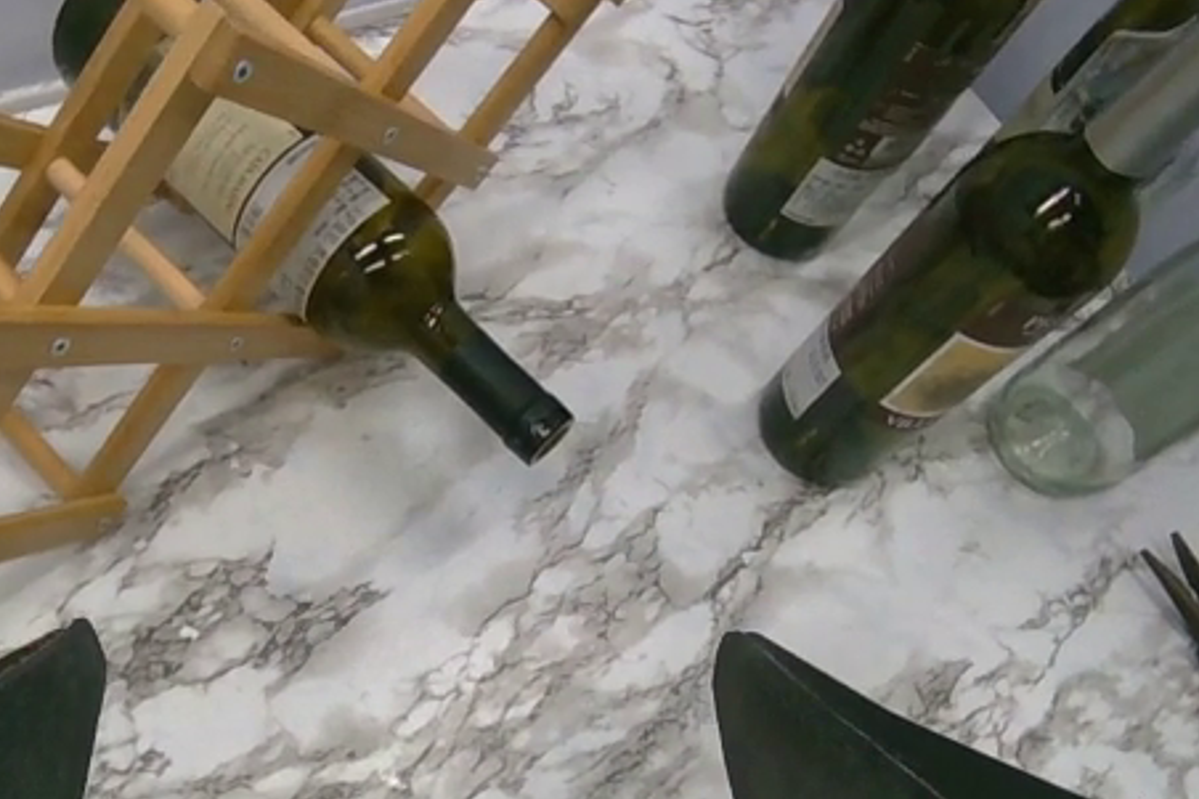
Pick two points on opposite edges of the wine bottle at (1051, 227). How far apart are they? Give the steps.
Real size ≈ 7.0 cm
Edges: (978, 154), (1105, 282)
Apparent size = √((1105 − 978)² + (282 − 154)²) = 180 px
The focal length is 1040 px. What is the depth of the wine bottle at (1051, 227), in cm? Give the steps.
Depth = focal length × real size ÷ apparent size = 1040 × 7.0 ÷ 180 = 40.4 cm
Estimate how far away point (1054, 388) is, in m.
0.56
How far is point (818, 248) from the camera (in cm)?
61.8
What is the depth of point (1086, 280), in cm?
40.0
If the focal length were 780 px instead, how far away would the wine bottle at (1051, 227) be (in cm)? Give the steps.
Depth = focal length × real size ÷ apparent size = 780 × 7.0 ÷ 180 = 30.3 cm
